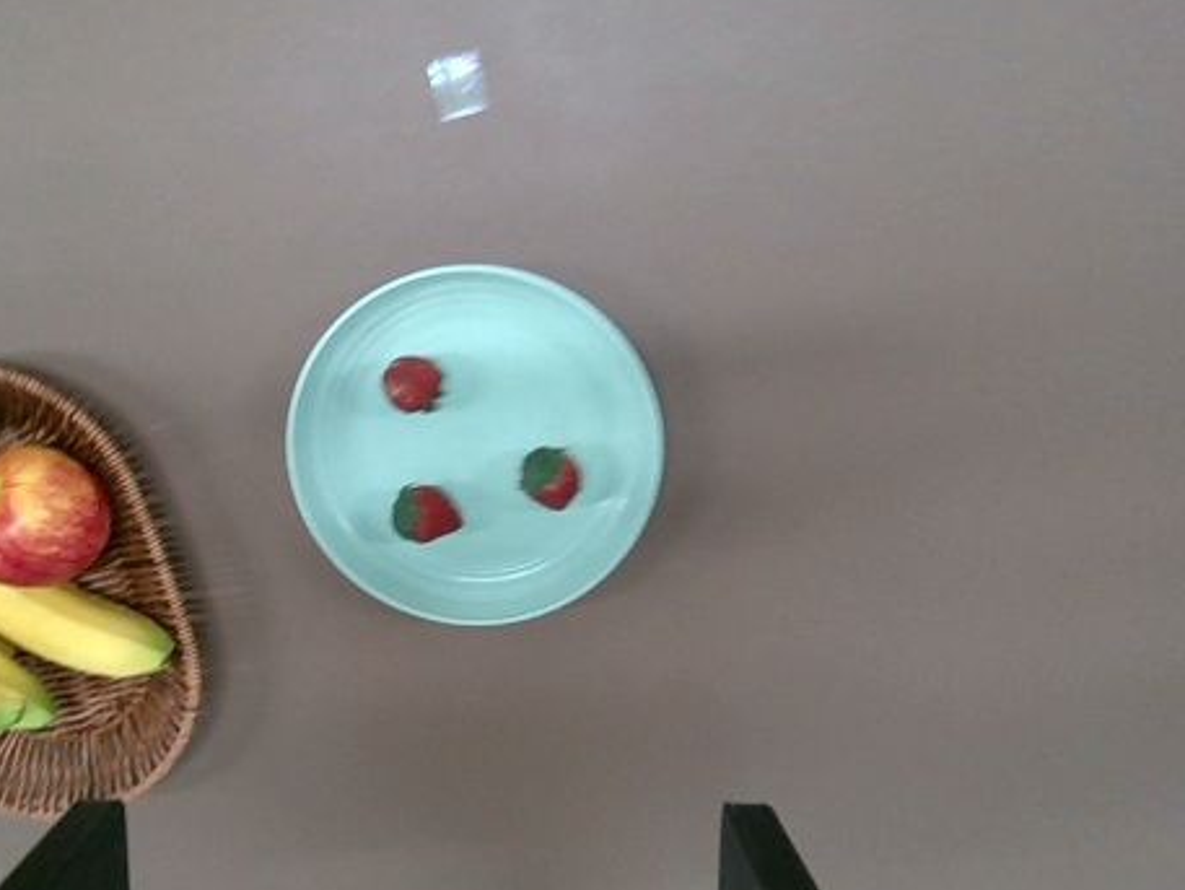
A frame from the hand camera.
[request] Imagine someone sliding the basket near column 115, row 738 over to the plate near column 543, row 369. Right or left, in the image?
A. right B. left
[reply] A
[request] To put the strawberry near column 421, row 517 where the basket near column 115, row 738 is, should it go right or left in the photo?
A. right B. left
[reply] B
[request] Is the plate near column 543, row 369 broader than 14 cm?
A. Yes B. No
[reply] A
[request] with the basket near column 115, row 738 as reference, is the plate near column 543, row 369 up or down in the image
A. up B. down
[reply] A
[request] Which direction on screen, down or up, brings the basket near column 115, row 738 to the strawberry near column 421, row 517?
A. down B. up
[reply] B
